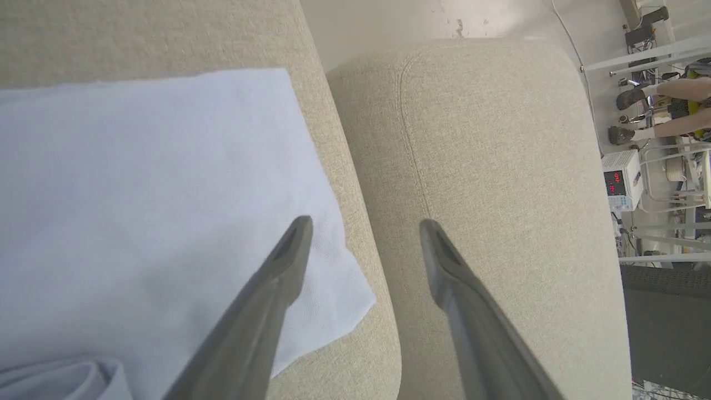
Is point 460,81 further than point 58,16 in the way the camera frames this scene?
Yes

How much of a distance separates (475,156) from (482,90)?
6.8cm

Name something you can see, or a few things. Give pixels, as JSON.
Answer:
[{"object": "garment", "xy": [139, 188]}]

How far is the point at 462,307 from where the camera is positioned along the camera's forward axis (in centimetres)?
7.4

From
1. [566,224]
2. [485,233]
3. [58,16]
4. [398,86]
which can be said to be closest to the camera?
[58,16]

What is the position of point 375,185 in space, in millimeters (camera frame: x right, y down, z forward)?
(19, -13, 254)

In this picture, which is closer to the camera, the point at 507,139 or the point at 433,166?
the point at 433,166

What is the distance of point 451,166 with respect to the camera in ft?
0.84

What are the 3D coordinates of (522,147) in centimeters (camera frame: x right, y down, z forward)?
(18.1, -5.7, 29.6)

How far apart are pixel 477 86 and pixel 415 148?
97 mm

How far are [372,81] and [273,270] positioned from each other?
0.691ft

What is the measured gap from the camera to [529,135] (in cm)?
30.2

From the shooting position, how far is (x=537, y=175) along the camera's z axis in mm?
304

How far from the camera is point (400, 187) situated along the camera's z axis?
0.821ft

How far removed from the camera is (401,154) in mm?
246

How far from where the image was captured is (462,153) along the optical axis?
0.854ft

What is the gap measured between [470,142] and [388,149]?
0.08 m

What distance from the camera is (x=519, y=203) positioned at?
28.8 cm
